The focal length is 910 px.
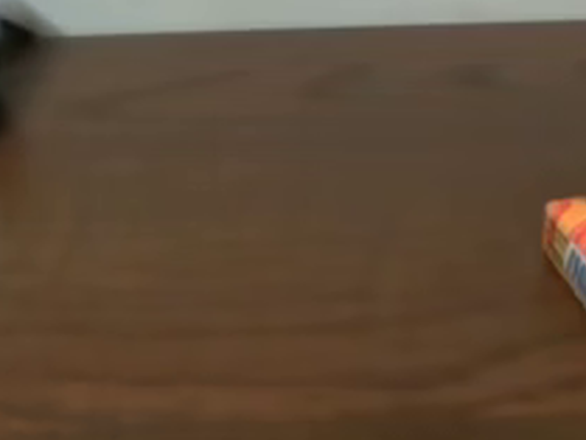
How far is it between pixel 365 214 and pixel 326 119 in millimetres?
95

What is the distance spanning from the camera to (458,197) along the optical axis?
43.7cm

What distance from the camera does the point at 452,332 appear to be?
1.185 feet

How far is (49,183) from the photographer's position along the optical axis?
1.527 ft

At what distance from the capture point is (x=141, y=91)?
545mm

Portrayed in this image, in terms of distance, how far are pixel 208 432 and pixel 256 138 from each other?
20.4cm

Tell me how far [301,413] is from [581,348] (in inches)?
4.39

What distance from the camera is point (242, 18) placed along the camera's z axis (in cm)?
59.9

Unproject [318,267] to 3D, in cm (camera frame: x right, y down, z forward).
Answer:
(1.1, 2.0, 39.9)

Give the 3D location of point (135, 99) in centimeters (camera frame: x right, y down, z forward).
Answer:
(-9.2, -7.2, 53.8)

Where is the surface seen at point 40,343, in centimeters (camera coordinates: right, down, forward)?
(-9.9, 4.8, 36.7)

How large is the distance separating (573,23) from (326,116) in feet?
0.683

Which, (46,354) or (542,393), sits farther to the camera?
(46,354)

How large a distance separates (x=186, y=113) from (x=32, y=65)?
127 millimetres

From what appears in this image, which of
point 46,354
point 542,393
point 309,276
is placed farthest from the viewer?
point 309,276

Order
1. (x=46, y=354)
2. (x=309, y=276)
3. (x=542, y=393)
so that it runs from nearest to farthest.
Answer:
(x=542, y=393), (x=46, y=354), (x=309, y=276)

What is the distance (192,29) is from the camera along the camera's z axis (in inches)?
23.76

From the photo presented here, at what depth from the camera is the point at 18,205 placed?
0.450m

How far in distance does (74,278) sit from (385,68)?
0.249 meters

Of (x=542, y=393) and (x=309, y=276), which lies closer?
(x=542, y=393)

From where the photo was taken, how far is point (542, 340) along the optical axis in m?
0.354

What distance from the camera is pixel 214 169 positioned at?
1.539ft
